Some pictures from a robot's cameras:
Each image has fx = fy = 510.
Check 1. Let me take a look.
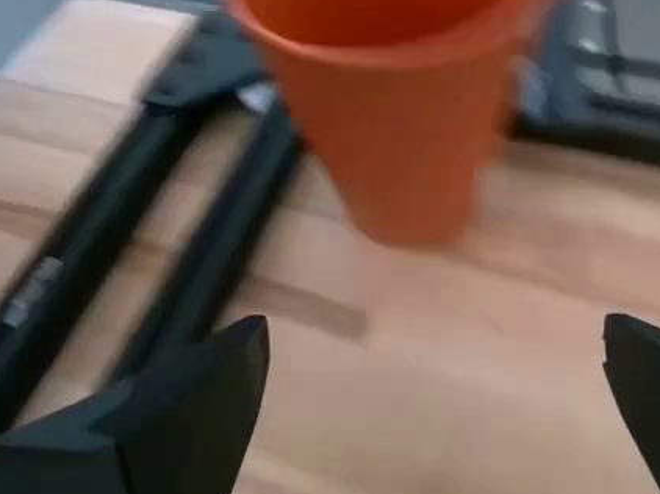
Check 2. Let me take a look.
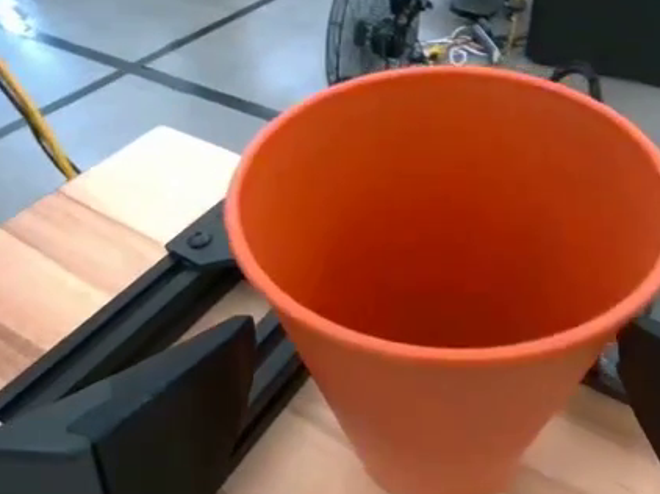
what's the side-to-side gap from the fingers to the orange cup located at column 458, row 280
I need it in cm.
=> 0.9 cm to the right
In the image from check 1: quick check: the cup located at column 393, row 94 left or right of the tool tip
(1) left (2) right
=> (1) left
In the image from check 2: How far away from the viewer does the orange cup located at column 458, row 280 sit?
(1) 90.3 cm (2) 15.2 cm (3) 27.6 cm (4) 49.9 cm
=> (2) 15.2 cm
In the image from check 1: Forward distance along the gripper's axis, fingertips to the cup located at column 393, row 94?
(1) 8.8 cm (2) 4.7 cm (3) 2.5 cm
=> (3) 2.5 cm
